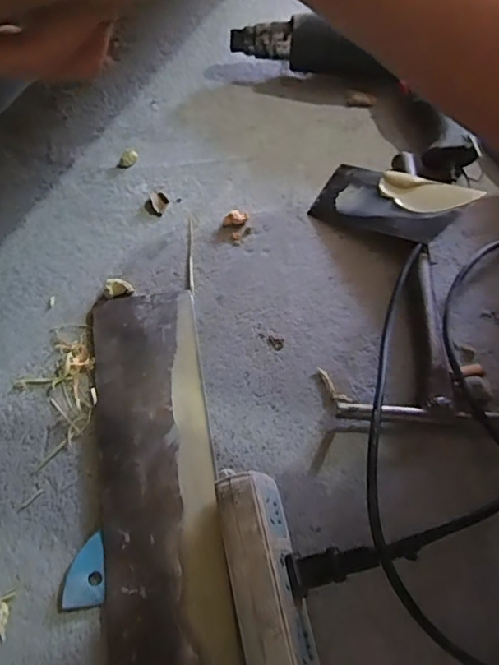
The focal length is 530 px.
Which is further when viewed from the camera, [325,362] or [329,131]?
[329,131]

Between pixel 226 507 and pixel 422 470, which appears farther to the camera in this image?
pixel 422 470

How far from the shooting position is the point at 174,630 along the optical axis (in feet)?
1.170

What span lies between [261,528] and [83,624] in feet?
0.472

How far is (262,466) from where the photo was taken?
411mm

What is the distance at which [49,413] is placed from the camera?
43.1cm

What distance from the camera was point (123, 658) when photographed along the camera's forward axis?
348 millimetres

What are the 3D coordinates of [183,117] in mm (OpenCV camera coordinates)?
(-73, -238, 593)

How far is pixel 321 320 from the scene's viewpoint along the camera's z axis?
473 millimetres

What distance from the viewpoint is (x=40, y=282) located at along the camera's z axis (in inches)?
19.23

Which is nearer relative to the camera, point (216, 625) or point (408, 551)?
point (408, 551)

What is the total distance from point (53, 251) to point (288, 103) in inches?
12.14

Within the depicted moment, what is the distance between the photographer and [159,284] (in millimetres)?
490

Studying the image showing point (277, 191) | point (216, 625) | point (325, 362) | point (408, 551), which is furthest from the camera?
point (277, 191)

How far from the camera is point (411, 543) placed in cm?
32.5

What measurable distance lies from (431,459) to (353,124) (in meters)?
0.370

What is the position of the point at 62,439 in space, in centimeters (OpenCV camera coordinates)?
(-15.1, 8.6, 42.0)

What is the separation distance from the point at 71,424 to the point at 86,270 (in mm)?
152

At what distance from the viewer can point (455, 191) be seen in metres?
0.498

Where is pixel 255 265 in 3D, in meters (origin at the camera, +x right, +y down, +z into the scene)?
(0.005, -0.063, 0.502)

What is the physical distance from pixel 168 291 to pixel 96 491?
187mm

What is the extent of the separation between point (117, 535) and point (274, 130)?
1.441 ft

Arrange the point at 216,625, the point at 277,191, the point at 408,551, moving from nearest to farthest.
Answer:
1. the point at 408,551
2. the point at 216,625
3. the point at 277,191
